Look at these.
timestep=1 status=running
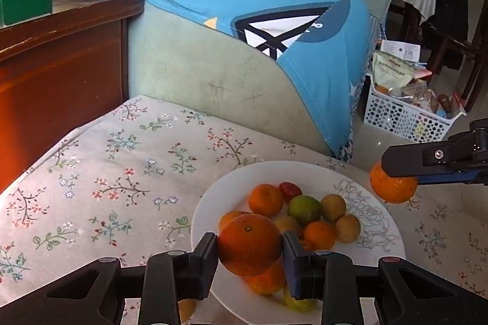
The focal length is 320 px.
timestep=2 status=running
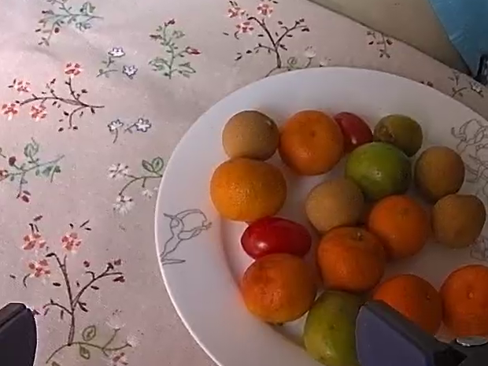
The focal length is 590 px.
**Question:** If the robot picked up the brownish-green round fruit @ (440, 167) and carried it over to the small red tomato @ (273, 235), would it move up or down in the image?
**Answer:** down

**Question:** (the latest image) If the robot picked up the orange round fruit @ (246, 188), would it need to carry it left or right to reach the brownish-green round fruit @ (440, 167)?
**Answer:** right

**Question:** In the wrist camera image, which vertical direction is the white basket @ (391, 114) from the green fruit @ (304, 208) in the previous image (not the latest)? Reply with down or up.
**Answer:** up

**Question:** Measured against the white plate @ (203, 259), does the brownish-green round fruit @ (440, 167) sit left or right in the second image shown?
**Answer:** right

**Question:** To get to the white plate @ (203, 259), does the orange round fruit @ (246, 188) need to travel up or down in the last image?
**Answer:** down

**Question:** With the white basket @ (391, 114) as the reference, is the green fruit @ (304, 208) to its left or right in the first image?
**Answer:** left

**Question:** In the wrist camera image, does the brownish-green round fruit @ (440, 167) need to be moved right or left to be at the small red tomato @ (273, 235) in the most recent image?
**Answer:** left

